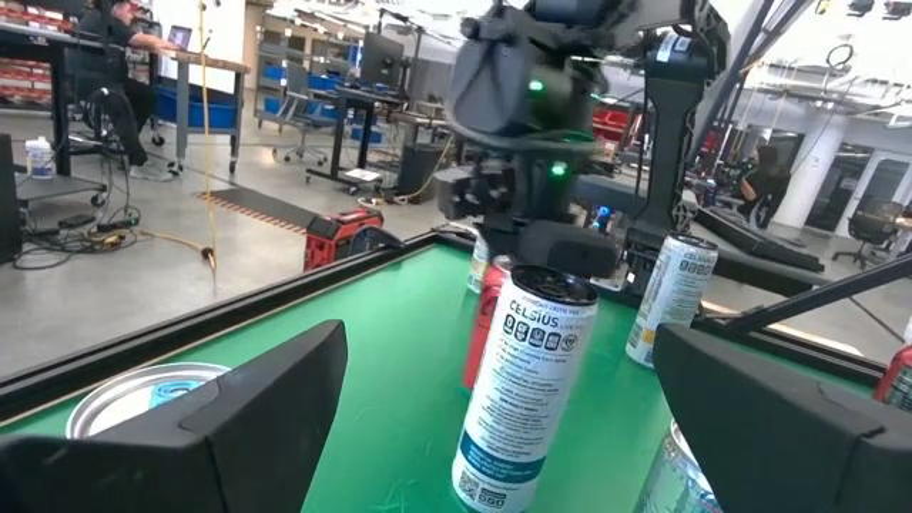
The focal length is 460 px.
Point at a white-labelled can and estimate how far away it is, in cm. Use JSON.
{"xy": [520, 385], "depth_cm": 25.7}
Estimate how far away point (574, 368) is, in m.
0.26
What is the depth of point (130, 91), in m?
3.00
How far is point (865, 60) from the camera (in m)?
3.66
